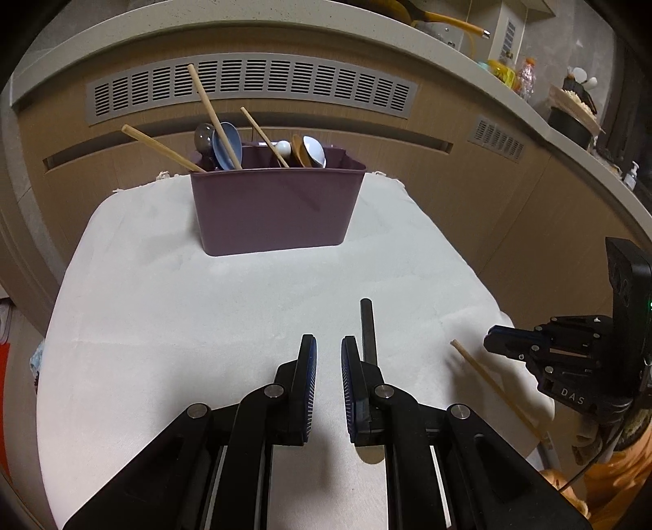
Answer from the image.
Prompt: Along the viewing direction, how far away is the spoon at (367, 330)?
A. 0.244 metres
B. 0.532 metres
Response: A

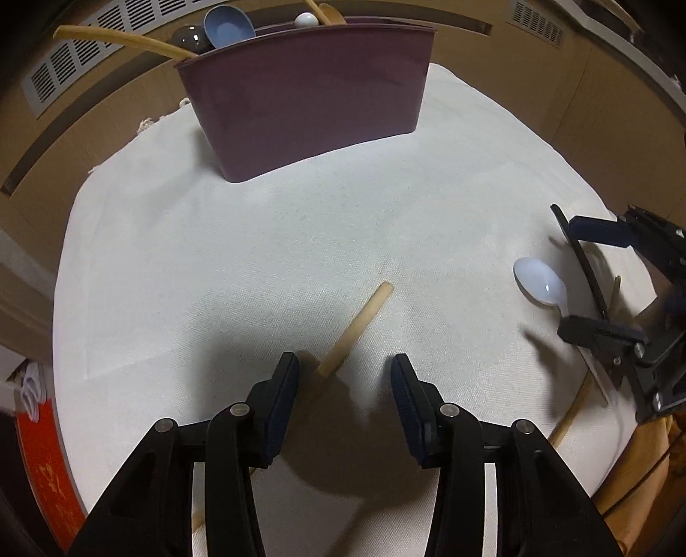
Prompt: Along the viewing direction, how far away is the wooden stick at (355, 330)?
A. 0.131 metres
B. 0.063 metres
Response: A

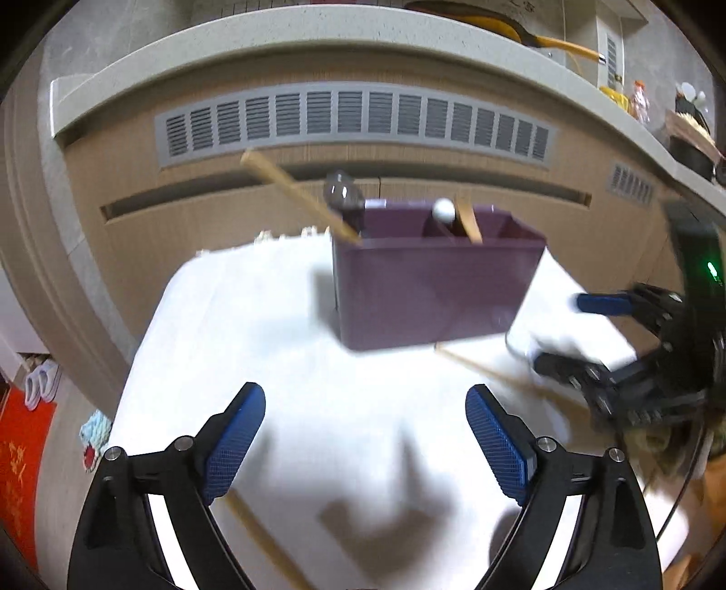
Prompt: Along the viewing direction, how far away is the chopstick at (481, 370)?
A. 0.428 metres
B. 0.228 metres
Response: B

